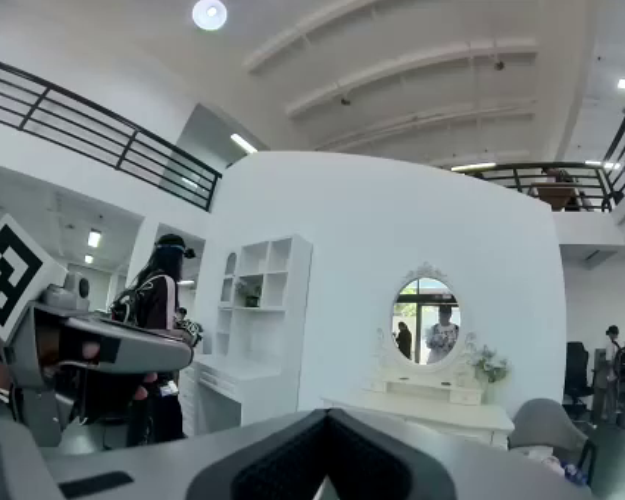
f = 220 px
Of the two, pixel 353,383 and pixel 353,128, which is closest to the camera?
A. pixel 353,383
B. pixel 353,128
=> A. pixel 353,383
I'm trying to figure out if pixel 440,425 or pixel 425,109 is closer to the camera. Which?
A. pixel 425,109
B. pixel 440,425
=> B. pixel 440,425
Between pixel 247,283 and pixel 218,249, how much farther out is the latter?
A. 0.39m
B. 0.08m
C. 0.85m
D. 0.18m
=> C. 0.85m
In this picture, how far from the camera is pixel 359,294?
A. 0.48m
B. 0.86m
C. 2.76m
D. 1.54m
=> D. 1.54m
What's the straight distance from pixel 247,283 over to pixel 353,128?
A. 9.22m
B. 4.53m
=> B. 4.53m
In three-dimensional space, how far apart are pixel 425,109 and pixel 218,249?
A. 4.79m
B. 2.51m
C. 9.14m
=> A. 4.79m
